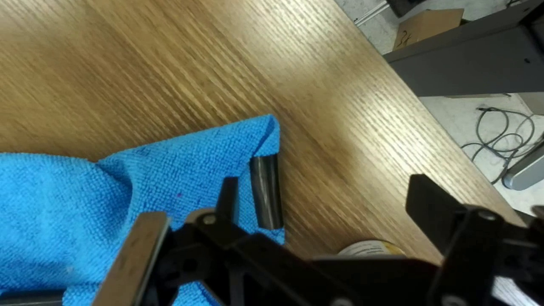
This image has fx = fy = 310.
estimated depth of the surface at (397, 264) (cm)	9.3
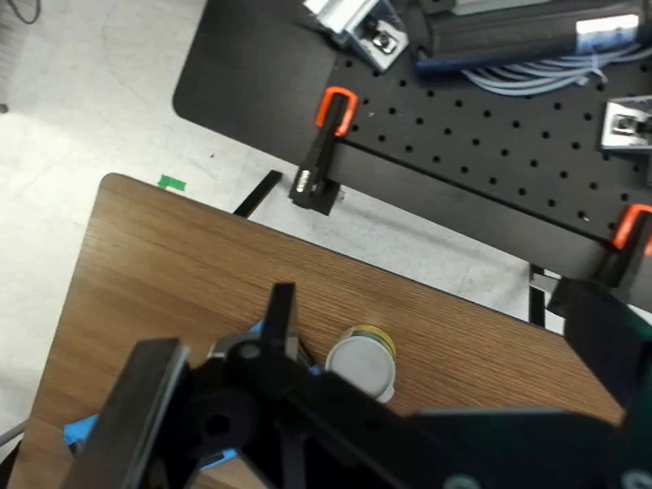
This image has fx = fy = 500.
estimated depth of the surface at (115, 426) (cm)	9.1
